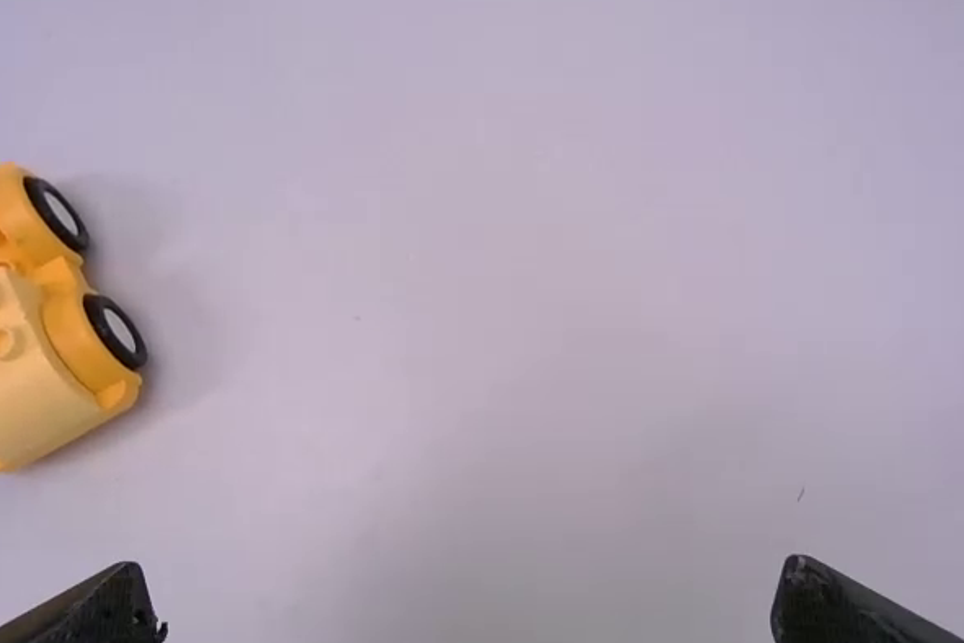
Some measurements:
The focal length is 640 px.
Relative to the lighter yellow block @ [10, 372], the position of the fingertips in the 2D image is lower.
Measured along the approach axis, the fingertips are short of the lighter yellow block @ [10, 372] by 9 cm.
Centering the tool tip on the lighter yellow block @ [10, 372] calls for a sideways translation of 13 cm left.
